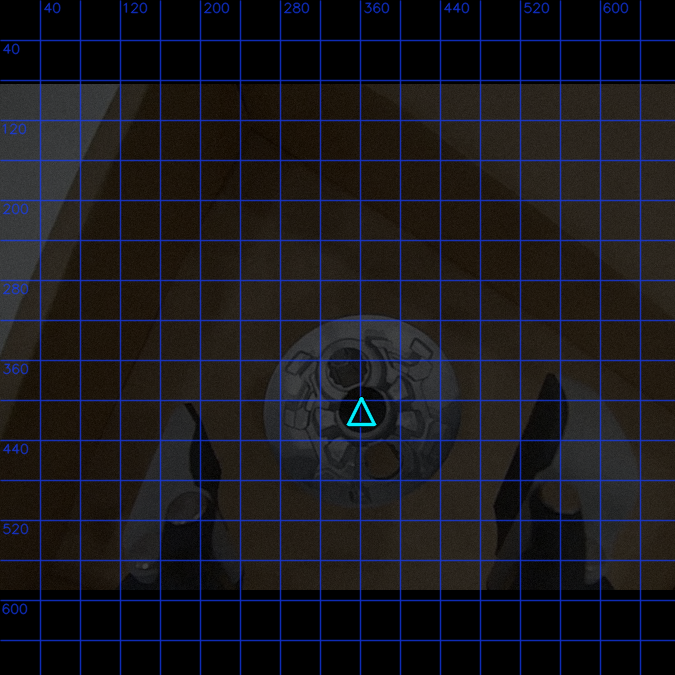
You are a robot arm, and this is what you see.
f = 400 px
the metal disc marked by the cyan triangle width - 5.5 centimeters
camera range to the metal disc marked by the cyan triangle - 11.2 centimeters
